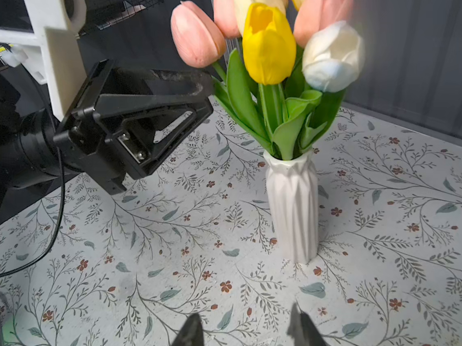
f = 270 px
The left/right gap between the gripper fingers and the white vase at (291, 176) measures forty millimetres right.
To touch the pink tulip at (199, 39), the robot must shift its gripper thirty-nine millimetres left, eighty millimetres up and one hundred fifty-three millimetres forward.
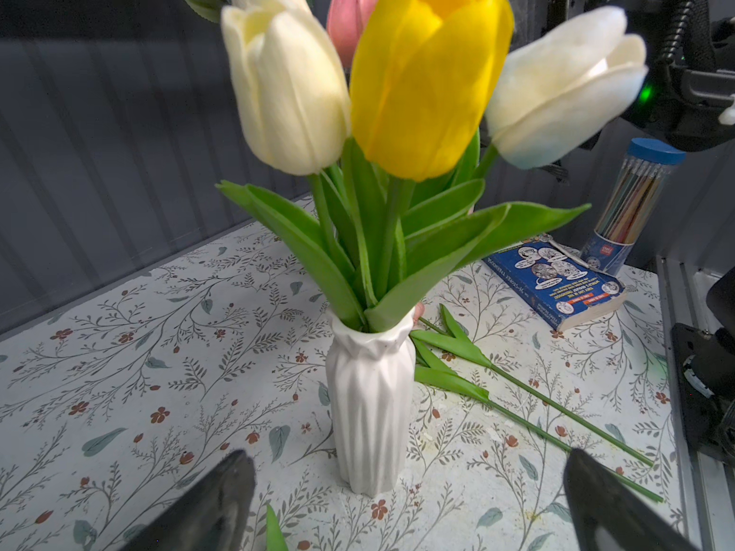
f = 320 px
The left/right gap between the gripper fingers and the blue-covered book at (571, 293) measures two hundred forty-four millimetres right.
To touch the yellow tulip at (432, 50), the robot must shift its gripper five millimetres right, ninety-eight millimetres up and eleven millimetres forward.
